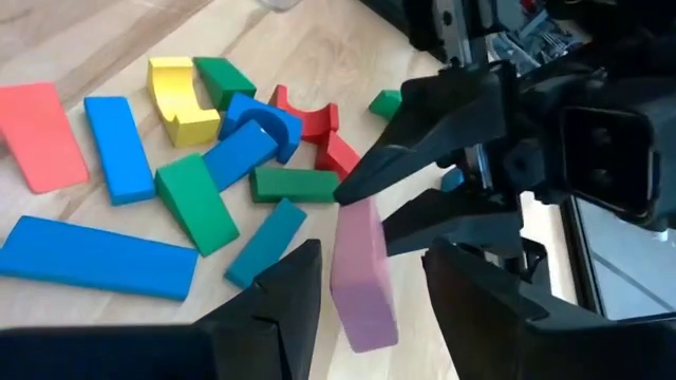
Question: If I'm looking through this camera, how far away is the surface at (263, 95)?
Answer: 0.321 m

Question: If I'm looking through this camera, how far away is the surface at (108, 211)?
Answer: 0.210 m

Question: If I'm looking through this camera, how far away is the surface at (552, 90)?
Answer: 0.159 m

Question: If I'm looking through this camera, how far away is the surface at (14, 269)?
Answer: 0.165 m

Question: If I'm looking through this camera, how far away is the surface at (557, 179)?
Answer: 0.168 m

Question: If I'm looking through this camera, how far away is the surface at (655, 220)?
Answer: 0.133 m

